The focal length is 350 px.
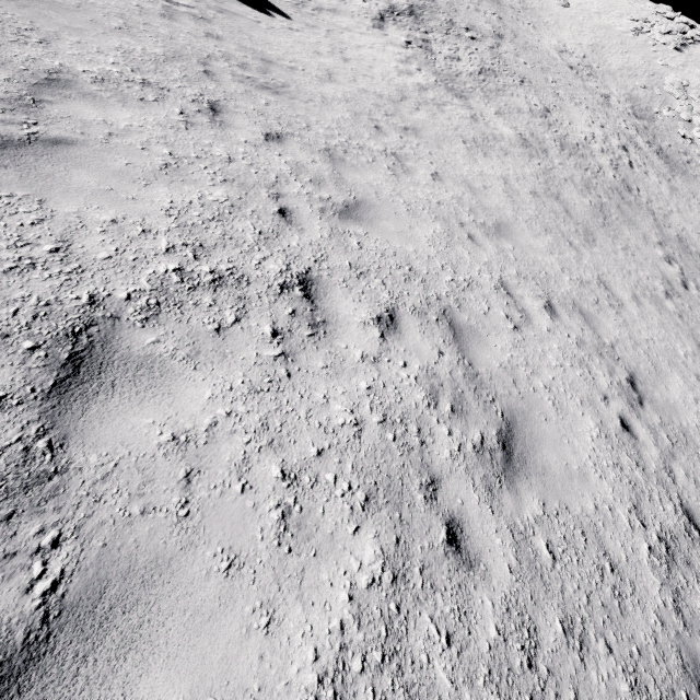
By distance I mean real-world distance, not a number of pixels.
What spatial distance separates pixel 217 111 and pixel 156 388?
5.37 meters

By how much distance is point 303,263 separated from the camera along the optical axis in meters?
4.21

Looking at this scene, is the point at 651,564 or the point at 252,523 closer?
the point at 252,523

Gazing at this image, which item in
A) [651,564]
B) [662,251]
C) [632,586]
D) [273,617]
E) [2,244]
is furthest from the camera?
[662,251]

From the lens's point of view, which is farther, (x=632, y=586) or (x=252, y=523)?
(x=632, y=586)

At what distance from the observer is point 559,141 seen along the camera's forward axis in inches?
591

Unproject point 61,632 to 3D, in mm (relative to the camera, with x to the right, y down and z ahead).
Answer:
(-1351, 1325, 1641)

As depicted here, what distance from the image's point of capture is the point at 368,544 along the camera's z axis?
2.52 m

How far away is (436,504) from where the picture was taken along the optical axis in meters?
2.99

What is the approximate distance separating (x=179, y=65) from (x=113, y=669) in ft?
27.1

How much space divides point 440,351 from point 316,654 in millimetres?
3204

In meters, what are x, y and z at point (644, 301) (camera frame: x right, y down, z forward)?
(7.58, -1.25, 9.00)

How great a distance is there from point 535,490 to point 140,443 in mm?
3688

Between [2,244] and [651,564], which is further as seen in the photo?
[651,564]

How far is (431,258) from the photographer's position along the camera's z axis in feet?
19.2

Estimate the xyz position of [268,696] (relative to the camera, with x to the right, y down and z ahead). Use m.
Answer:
(-0.42, 1.80, 1.82)

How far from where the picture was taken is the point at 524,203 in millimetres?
9758

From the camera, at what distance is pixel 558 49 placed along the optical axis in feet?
87.7

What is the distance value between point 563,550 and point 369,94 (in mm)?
11691

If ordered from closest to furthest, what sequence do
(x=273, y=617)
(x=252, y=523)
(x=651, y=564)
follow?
(x=273, y=617), (x=252, y=523), (x=651, y=564)

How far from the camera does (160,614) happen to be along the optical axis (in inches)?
71.9

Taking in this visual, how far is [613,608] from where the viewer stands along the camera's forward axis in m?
3.21

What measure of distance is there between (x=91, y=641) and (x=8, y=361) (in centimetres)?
170
